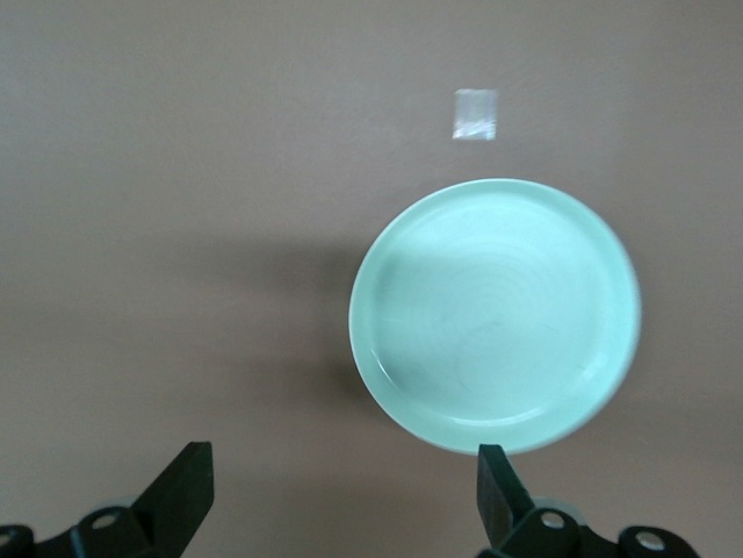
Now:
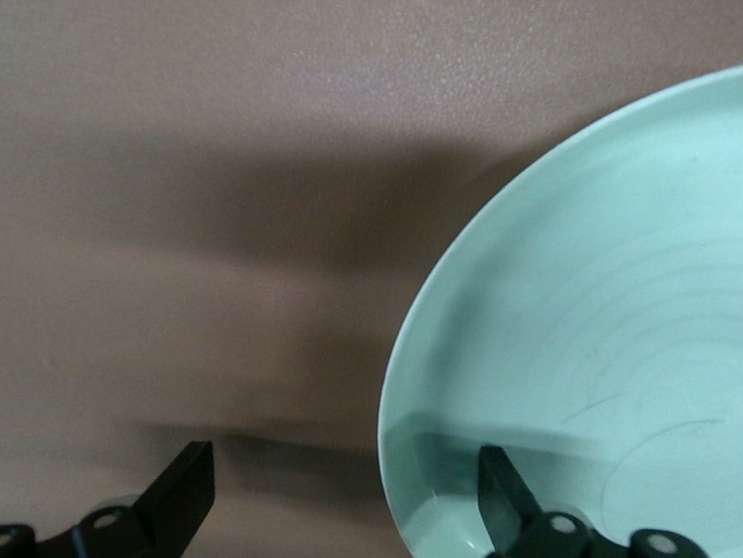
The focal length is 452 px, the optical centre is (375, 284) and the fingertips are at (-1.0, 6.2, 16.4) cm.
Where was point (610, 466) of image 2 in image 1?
[456, 349]
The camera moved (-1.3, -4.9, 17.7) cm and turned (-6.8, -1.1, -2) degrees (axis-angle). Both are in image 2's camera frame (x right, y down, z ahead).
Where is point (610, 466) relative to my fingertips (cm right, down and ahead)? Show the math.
Same point in image 1: (456, 349)
Lens distortion: small
With the camera's turn undone = (456, 349) rotated by (6.8, 1.1, 2) degrees = (463, 298)
Disparity in y = 298 − 466 = -168 px
Pixels from centre = 298 − 284 = 14 px
Depth = (focal length × move down − pixels from centre × move ahead) / disparity = (452 × (-4.9) − 14 × 17.7) / (-168) = (-2214.8 − 247.8) / (-168) = -2462.6 / (-168) = 14.7 cm
Right of the camera ≈ 7.8 cm
Down from the camera ≈ 6.0 cm
From the fingertips = (right, down, depth) − fingertips = (7.8, 6.0, 14.7) − (-1.0, 6.2, 16.4) = (8.8, -0.2, -1.7) cm
Would closing now pinch that exact spot? no
